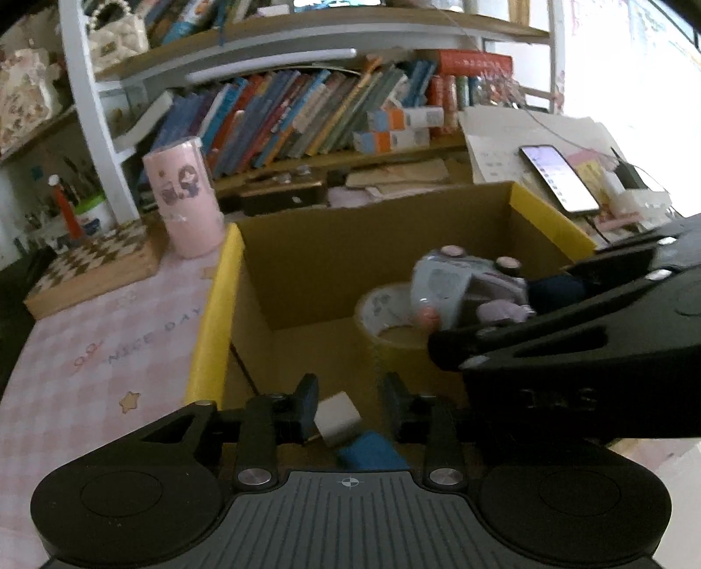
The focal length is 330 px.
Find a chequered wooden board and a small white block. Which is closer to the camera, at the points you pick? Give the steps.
Chequered wooden board: at (94, 262), depth ≈ 38.5 cm
Small white block: at (338, 418), depth ≈ 20.4 cm
Comparison: 20.4 < 38.5
Closer to the camera: small white block
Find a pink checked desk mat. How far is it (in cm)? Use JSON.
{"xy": [88, 350], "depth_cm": 31.0}
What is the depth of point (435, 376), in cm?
21.3
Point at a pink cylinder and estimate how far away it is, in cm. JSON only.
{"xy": [184, 197], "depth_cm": 37.9}
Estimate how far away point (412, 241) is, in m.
0.265
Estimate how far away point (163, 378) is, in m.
0.274
